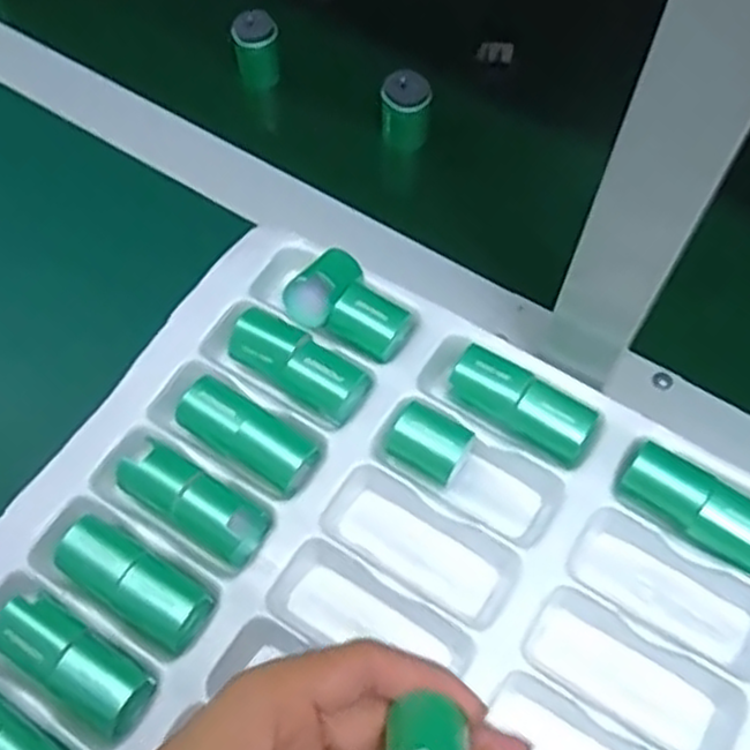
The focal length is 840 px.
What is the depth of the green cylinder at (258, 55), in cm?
55.0
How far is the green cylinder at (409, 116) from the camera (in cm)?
52.4
